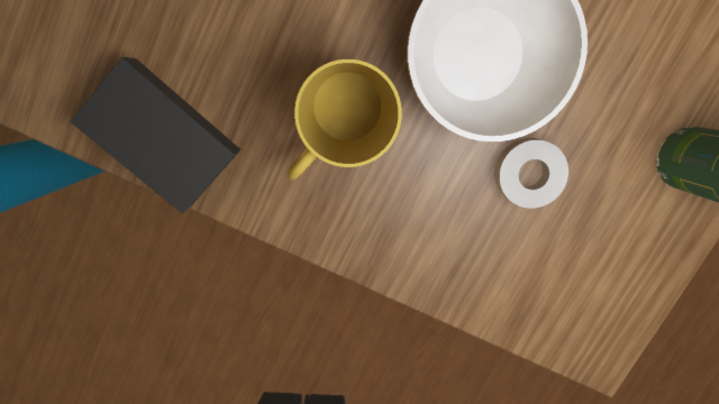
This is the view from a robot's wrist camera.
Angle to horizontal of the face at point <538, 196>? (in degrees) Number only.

0

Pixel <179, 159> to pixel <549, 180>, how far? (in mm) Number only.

369

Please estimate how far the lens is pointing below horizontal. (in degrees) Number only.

76

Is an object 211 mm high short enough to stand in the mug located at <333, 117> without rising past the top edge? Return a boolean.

False

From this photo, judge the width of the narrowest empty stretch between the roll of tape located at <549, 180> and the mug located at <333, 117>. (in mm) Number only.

126

